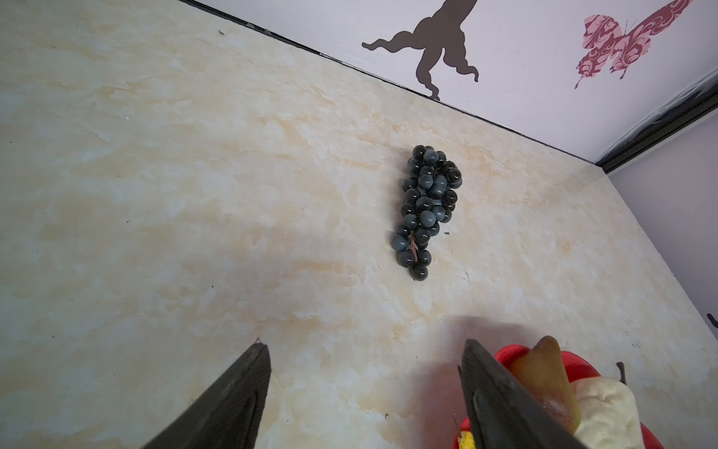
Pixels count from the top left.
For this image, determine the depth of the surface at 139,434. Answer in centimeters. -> 15.4
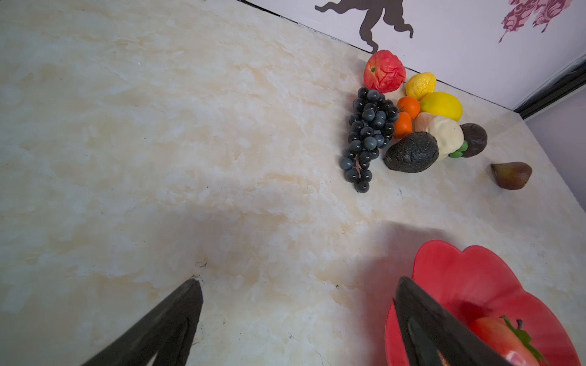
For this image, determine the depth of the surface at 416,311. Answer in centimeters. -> 7.9
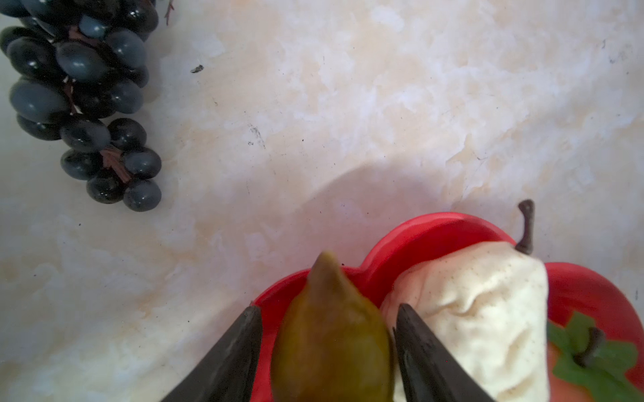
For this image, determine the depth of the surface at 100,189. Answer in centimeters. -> 12.8
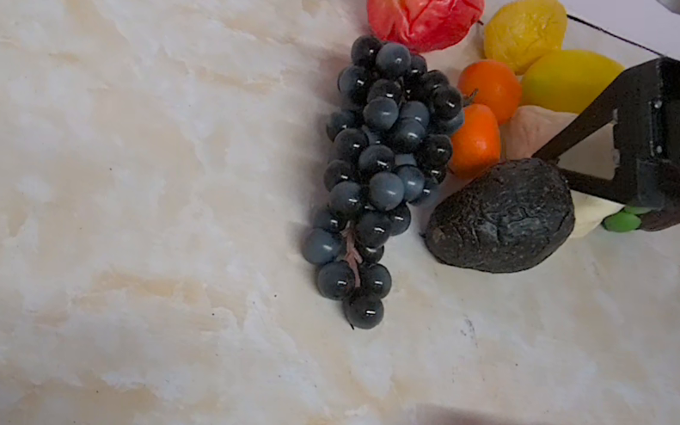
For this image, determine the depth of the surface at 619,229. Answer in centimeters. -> 47.2
